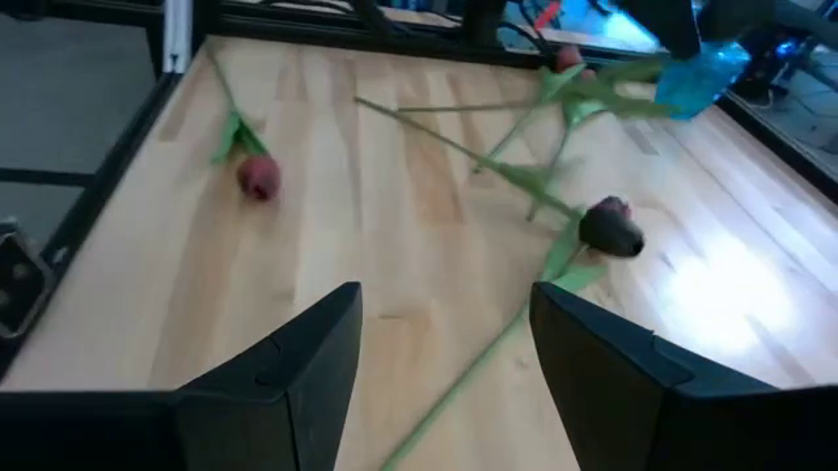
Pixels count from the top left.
How wide do my fingers need to spread to hold the dark red tulip at (x=257, y=174) in centimeters? It's about 3.1 cm across.
Give the depth of the dark red tulip at (x=257, y=174) relative to the camera. Measure in centimeters. The camera is 31.5 cm from the dark red tulip at (x=257, y=174).
